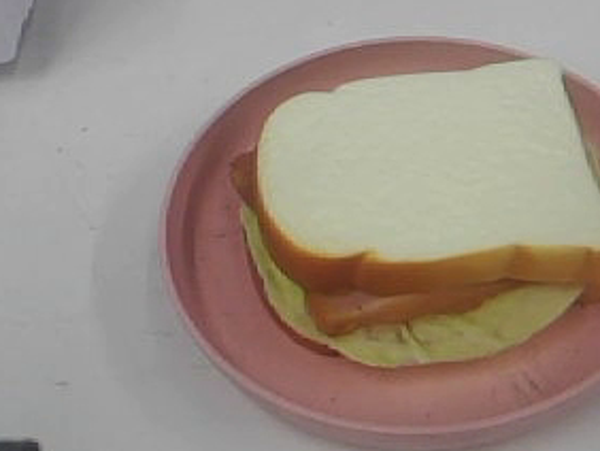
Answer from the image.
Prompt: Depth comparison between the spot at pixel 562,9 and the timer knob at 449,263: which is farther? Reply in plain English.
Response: I don't see any timer knob in this image.

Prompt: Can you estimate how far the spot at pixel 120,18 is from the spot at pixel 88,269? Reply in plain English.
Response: Around 17.0 cm.

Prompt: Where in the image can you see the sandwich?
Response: 430,194

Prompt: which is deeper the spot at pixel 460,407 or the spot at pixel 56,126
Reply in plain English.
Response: The spot at pixel 56,126 sits farther back.

